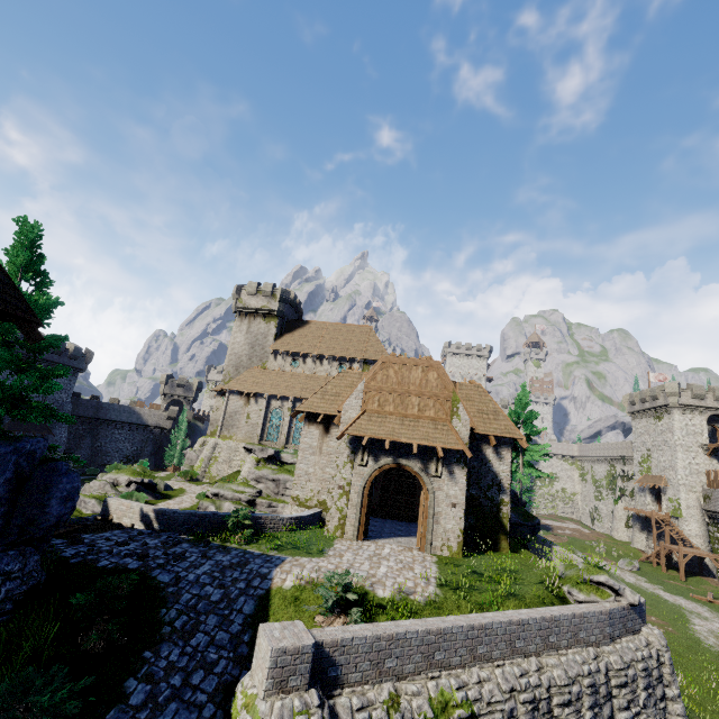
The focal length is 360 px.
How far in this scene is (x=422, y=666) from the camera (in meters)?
9.01

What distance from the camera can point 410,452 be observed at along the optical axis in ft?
57.9

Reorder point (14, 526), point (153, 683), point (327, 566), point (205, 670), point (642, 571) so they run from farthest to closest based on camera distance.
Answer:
point (642, 571), point (327, 566), point (14, 526), point (205, 670), point (153, 683)

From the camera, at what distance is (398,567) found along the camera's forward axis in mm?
13680

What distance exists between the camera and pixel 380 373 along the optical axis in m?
18.9

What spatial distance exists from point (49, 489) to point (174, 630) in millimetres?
4935

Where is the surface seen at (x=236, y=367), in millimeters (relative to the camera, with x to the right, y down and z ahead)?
(-15730, 1077, 45969)

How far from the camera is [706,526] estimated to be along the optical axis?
43812 millimetres

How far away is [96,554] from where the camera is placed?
35.9ft

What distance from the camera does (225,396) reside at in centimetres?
4512

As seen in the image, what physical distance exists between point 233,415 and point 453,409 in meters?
30.4

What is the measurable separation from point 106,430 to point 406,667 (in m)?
62.5

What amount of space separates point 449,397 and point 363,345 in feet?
91.7

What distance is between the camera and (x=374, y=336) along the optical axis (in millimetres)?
46781

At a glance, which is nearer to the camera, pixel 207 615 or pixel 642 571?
pixel 207 615

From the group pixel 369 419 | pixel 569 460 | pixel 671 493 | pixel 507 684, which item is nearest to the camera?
pixel 507 684

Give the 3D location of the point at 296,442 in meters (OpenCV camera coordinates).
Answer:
(-6.99, 9.09, 39.59)

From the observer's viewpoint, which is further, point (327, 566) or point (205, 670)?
point (327, 566)

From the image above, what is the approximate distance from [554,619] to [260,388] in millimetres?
35276

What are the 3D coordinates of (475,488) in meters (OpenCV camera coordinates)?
(6.34, 7.02, 19.61)

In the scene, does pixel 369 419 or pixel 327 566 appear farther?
pixel 369 419

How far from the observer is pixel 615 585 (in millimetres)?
13523

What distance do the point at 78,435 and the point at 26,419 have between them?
55.2 metres
